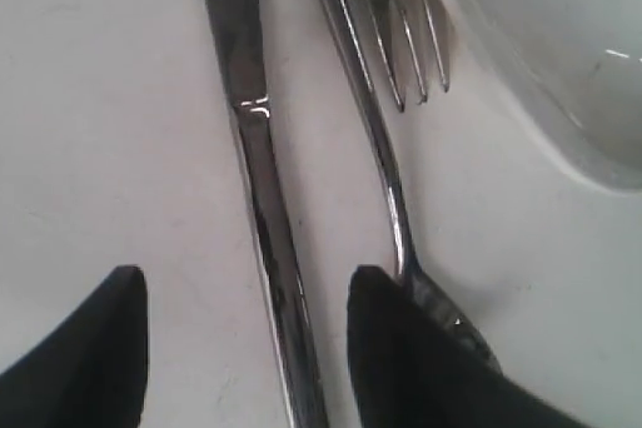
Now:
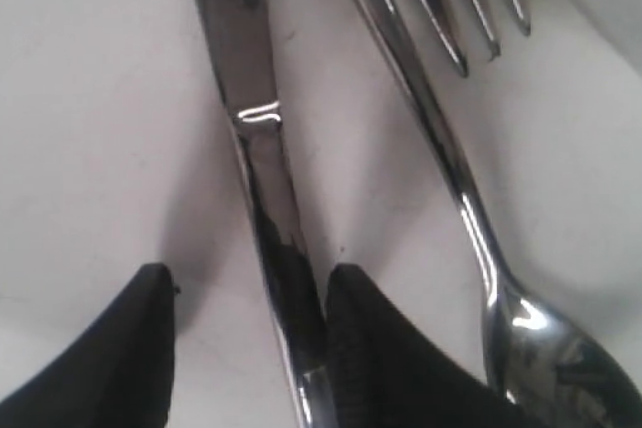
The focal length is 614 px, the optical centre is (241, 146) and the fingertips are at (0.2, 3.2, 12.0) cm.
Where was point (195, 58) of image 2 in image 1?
[212, 57]
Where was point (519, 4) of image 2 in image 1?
[444, 70]
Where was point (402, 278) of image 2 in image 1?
[340, 250]
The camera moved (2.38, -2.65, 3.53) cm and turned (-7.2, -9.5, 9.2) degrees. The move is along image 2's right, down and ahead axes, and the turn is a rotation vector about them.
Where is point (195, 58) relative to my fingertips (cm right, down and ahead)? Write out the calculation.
In image 1: (212, 57)
Lens distortion: small
Without the rotation = (212, 57) rotated by (7.2, 9.5, -9.2) degrees = (294, -26)
Disparity in x = 294 - 195 = 99 px
Pixels from centre = 294 - 241 = 53 px
Depth = (focal length × move right - pixels from centre × move ahead) / disparity = (614 × 2.38 - 53 × 3.53) / 99 = (1461.32 - 187.09) / 99 = 1274.23 / 99 = 12.9 cm
Right of the camera = (x - centre x) × depth / focal length = (195 - 241) × 12.9 / 614 = -1.0 cm
Down from the camera = (y - centre y) × depth / focal length = (58 - 146) × 12.9 / 614 = -1.8 cm
Offset = (right, down, depth) - fingertips = (-1.0, -1.8, 12.9) - (0.2, 3.2, 12.0) = (-1.2, -5.0, 0.9) cm
Between the fingers? no
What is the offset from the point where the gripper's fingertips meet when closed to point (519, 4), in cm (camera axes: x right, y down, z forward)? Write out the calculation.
In image 1: (444, 70)
Lens distortion: small
Without the rotation = (444, 70) rotated by (7.2, 9.5, -9.2) degrees = (549, -62)
Disparity in y = -62 - 4 = -66 px
Pixels from centre = -62 - 146 = -208 px
Depth = (focal length × move down - pixels from centre × move ahead) / disparity = (614 × (-2.65) - (-208) × 3.53) / (-66) = (-1627.1 - (-734.24)) / (-66) = -892.86 / (-66) = 13.5 cm
Right of the camera = (x - centre x) × depth / focal length = (519 - 241) × 13.5 / 614 = 6.1 cm
Down from the camera = (y - centre y) × depth / focal length = (4 - 146) × 13.5 / 614 = -3.1 cm
Offset = (right, down, depth) - fingertips = (6.1, -3.1, 13.5) - (0.2, 3.2, 12.0) = (5.9, -6.3, 1.5) cm
Between the fingers? no
